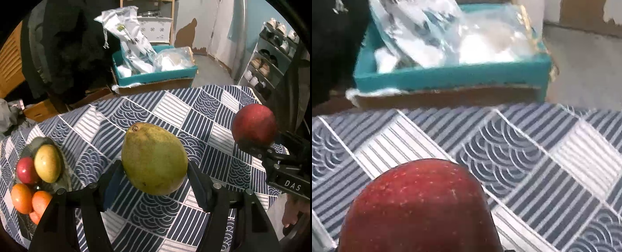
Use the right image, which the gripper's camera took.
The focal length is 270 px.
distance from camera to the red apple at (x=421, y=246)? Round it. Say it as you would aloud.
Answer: Seven centimetres.
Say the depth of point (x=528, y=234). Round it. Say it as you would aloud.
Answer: Twenty-three centimetres.
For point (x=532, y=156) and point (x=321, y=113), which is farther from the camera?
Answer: Point (x=321, y=113).
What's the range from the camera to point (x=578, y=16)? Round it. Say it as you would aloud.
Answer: One hundred forty-five centimetres.
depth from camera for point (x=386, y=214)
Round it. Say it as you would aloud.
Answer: Eight centimetres.
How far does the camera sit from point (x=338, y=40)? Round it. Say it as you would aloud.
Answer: Fifty-six centimetres.
